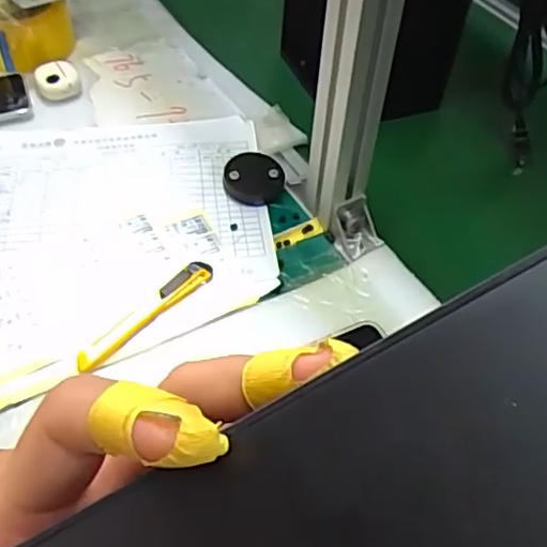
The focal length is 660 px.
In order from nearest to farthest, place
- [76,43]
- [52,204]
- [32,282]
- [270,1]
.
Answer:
[32,282] → [52,204] → [76,43] → [270,1]

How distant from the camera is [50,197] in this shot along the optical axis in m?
0.639

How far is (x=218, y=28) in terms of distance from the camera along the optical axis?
158.0 centimetres

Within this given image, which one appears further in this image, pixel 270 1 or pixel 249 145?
pixel 270 1

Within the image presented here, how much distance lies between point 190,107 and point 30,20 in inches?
8.16

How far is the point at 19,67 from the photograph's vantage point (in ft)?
2.514

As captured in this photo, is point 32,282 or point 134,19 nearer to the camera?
point 32,282

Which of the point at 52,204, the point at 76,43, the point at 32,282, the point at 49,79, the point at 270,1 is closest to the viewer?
the point at 32,282

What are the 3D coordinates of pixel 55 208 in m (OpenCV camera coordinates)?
(-0.210, -0.063, 0.629)

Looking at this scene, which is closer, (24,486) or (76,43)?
(24,486)

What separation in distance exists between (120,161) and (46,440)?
1.872ft

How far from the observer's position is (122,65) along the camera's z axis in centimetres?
77.9

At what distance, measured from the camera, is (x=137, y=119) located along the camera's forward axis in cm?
70.8

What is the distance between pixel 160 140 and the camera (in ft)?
2.234

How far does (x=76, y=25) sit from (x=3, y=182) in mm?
304

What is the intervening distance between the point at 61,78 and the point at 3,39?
3.45 inches

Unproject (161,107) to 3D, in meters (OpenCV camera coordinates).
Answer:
(-0.125, -0.185, 0.728)

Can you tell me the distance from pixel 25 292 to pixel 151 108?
0.886ft

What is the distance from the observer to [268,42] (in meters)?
1.575

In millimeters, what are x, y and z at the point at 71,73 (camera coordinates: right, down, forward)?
(-225, -223, 727)

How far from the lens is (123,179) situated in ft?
2.151

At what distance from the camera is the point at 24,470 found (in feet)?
0.457

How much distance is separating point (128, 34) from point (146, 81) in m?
0.151
